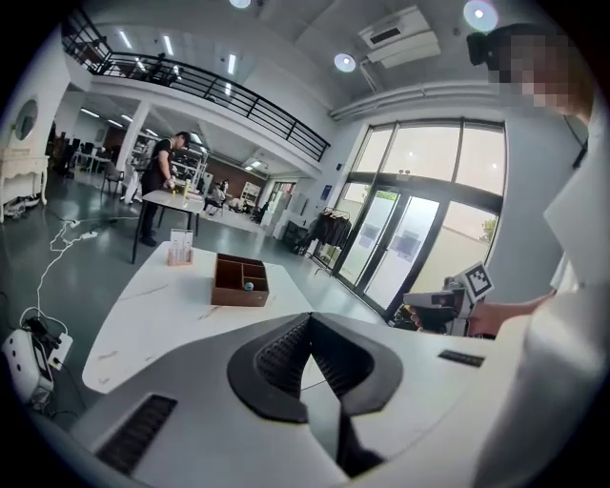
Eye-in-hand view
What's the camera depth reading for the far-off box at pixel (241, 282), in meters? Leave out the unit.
0.47
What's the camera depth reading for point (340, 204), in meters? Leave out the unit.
3.88
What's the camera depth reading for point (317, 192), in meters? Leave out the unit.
4.19
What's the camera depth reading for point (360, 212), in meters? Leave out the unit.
3.22
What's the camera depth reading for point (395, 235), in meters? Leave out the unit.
2.56
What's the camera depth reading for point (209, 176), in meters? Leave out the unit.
5.19
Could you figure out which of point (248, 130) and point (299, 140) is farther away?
point (299, 140)
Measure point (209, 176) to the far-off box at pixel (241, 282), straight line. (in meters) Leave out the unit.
6.86
